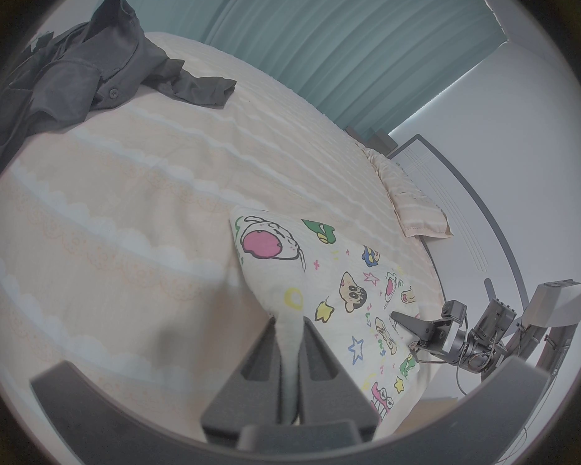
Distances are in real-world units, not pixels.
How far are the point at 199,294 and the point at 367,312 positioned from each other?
162 millimetres

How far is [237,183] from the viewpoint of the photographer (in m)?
0.170

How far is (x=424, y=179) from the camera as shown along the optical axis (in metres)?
0.889

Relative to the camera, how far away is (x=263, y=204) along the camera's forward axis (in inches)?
7.04

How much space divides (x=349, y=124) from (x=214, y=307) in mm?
1750

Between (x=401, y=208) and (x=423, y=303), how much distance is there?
42.2 cm

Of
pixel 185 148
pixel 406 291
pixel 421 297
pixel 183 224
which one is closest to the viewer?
pixel 183 224

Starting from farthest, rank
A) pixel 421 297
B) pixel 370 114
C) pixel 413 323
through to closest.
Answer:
1. pixel 370 114
2. pixel 421 297
3. pixel 413 323

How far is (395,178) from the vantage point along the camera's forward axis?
74.9cm

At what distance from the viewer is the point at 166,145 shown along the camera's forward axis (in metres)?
0.134

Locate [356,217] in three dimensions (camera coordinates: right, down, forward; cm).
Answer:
(13.8, -3.3, 32.4)

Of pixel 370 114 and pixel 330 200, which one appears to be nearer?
pixel 330 200

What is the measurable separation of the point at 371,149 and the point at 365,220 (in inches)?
32.96

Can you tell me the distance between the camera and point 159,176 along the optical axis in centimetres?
11.7

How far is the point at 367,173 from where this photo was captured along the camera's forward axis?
2.240 feet

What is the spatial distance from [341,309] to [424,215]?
786 mm

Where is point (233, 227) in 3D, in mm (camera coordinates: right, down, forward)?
(-49, -4, 134)

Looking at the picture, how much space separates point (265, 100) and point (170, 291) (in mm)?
509

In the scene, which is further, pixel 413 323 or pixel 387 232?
pixel 387 232

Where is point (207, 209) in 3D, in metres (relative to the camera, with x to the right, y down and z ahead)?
(-0.074, -0.020, 0.134)

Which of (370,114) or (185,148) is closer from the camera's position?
(185,148)

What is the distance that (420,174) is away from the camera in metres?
0.919

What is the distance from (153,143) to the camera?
0.124 m
